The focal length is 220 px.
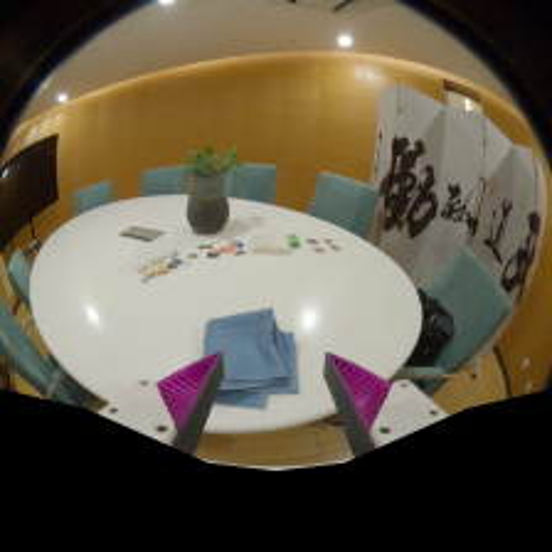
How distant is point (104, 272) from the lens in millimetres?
663

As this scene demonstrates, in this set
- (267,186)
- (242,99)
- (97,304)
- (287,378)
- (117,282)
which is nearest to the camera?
(287,378)

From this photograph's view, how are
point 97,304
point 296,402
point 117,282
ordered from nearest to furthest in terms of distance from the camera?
point 296,402 → point 97,304 → point 117,282

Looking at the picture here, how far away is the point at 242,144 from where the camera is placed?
2589 mm

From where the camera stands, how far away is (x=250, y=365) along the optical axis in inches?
16.25

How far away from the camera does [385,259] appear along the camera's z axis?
2.869 ft

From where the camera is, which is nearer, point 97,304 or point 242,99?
point 97,304

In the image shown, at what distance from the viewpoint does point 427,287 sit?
1.455 meters

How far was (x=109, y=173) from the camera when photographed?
95.93 inches

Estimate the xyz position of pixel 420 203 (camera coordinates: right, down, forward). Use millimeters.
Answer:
(1096, -548, 1304)

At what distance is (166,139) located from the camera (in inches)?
95.49

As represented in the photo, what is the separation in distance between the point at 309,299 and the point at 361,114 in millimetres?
2535

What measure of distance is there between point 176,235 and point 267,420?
88.7 centimetres

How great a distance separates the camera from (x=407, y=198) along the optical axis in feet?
4.285

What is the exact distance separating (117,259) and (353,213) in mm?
1421

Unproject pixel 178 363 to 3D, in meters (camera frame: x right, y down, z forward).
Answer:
(-0.218, 0.197, 0.417)

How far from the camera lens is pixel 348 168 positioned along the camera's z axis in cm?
235.1

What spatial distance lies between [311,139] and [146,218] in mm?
2265

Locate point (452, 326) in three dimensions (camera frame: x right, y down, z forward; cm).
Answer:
(74.0, 21.6, 65.4)

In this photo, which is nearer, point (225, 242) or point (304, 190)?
point (225, 242)

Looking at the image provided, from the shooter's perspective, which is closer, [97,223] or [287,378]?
[287,378]

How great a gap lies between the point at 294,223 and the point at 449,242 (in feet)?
3.854

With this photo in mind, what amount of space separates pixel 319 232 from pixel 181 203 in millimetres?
1000
